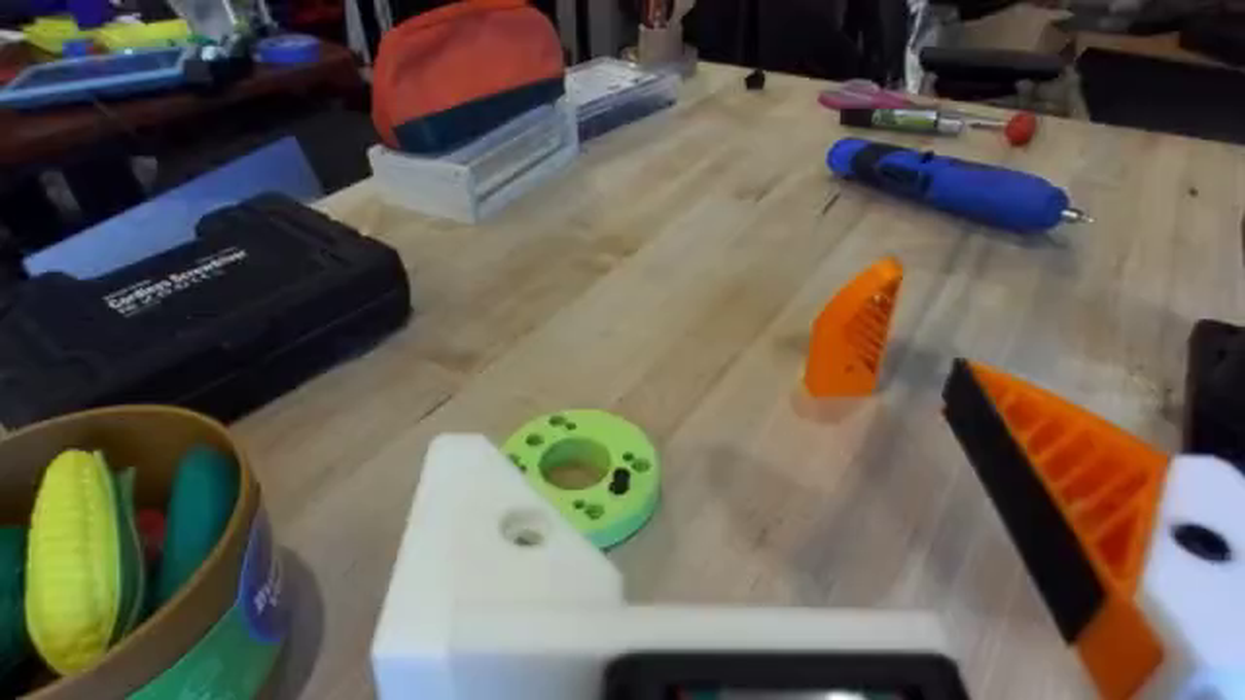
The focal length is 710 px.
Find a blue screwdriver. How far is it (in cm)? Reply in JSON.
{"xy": [1004, 197], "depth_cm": 57.5}
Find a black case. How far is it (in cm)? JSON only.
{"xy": [201, 329], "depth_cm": 40.5}
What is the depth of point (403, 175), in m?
0.635
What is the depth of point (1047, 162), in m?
0.705
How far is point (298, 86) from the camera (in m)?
1.415
